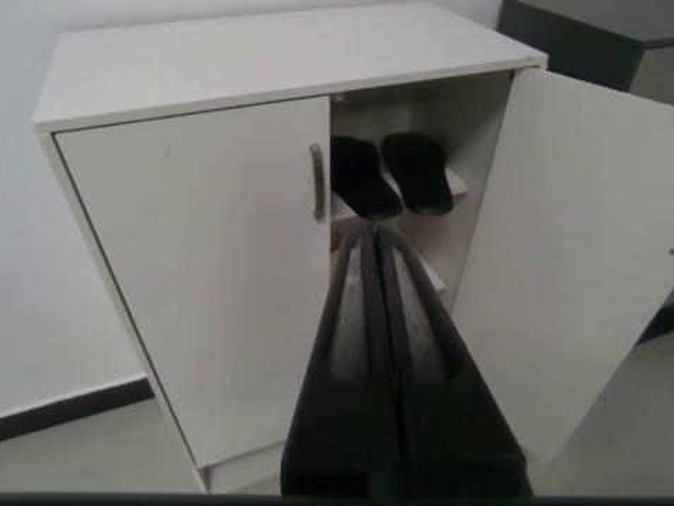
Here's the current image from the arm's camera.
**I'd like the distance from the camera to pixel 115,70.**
0.410 metres.

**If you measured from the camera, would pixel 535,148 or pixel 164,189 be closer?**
Pixel 164,189.

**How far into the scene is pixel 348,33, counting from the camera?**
0.507 metres.

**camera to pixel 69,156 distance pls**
0.354 metres.

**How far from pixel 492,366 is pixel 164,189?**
0.570 metres.

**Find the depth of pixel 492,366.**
0.732 metres.

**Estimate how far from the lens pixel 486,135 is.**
0.572 metres.

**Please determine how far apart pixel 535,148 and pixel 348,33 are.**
0.244 metres.

